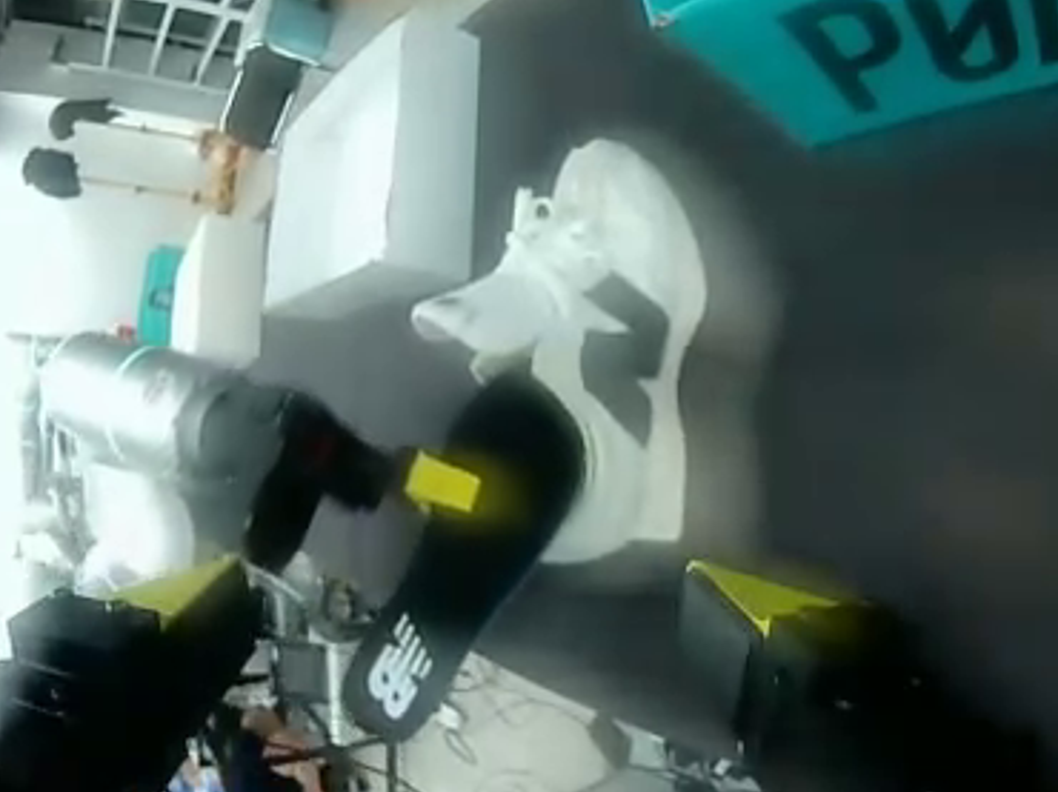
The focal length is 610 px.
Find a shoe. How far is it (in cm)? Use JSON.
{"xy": [596, 290], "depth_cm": 36.2}
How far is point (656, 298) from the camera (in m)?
0.364
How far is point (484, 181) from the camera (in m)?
0.594
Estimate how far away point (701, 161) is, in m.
0.385
